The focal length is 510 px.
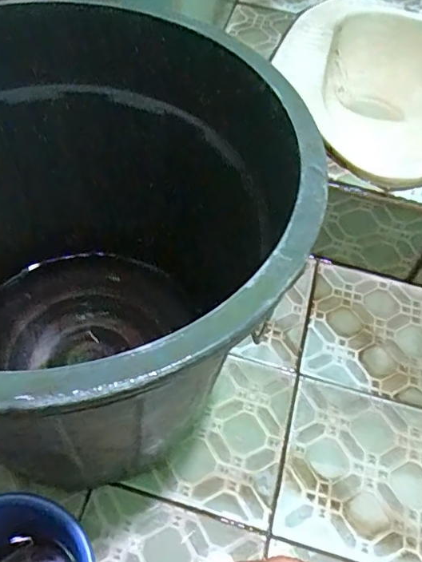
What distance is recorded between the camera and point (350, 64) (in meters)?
0.999

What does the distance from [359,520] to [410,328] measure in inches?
11.19

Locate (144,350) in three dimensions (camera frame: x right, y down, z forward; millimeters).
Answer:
(-34, 36, 259)

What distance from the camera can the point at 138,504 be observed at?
56.2 centimetres

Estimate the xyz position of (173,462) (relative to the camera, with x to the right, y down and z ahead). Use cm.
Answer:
(-4.4, 20.9, 58.3)

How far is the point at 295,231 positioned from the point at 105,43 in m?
0.303

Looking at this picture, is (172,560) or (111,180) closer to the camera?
(172,560)

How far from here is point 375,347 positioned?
0.717 m

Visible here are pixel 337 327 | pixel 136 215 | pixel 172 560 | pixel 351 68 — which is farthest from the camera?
pixel 351 68

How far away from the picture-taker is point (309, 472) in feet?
1.983

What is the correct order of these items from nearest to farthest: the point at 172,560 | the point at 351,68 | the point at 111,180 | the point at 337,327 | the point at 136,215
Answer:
the point at 172,560
the point at 111,180
the point at 136,215
the point at 337,327
the point at 351,68

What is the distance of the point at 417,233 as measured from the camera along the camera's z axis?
70.9 centimetres

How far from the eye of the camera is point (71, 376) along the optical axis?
247mm

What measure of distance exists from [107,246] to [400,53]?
69.0 cm

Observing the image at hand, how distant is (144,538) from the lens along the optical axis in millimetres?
543

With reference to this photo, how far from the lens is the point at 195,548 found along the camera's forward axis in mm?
544

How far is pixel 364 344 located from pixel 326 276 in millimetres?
119

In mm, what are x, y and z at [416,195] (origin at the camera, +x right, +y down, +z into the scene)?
(269, -112, 698)

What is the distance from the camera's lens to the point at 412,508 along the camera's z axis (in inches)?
23.17

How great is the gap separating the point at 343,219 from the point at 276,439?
0.306m

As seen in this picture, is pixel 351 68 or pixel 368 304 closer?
pixel 368 304

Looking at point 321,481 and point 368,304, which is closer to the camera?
point 321,481

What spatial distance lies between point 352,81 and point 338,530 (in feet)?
2.664
